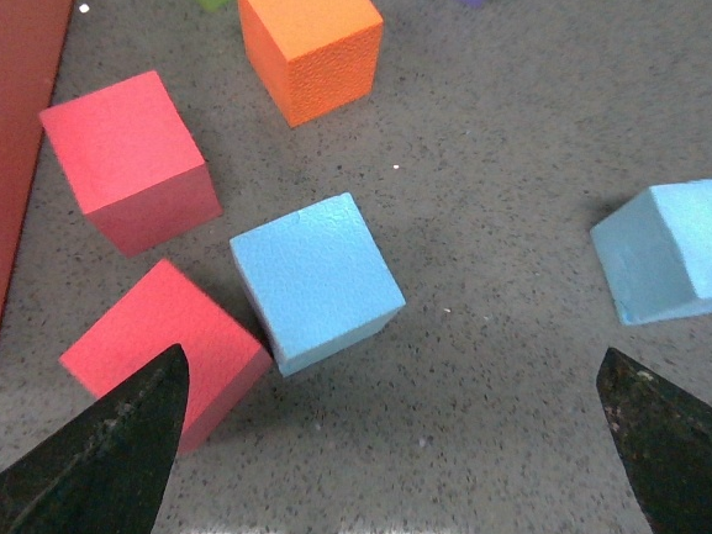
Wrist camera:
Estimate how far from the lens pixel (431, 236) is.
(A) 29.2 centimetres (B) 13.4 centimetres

(A) 29.2 centimetres

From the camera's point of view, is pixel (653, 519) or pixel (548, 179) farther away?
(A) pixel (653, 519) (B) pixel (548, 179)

(B) pixel (548, 179)

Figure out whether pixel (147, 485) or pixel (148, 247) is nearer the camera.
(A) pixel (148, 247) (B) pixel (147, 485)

(B) pixel (147, 485)

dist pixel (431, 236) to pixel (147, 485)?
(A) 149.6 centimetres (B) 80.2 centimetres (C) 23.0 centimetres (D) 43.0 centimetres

(C) 23.0 centimetres

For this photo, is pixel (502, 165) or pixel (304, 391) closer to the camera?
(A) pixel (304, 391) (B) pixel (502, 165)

(A) pixel (304, 391)

